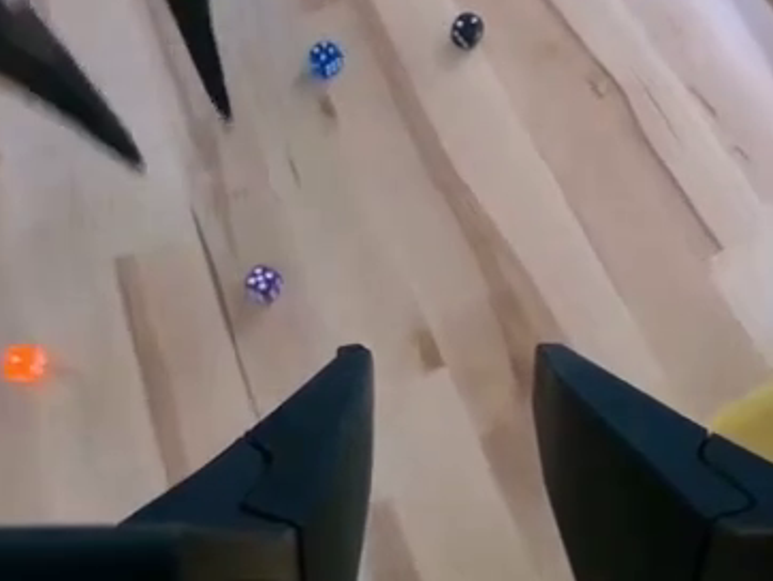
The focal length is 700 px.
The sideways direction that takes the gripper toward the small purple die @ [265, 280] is left.
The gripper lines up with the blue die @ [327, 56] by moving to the left.
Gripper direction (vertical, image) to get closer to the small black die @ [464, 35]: up.
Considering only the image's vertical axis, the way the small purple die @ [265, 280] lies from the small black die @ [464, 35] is down.
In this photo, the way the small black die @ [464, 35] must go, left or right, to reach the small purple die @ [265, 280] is left.
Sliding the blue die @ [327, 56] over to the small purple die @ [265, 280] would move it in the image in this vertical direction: down.
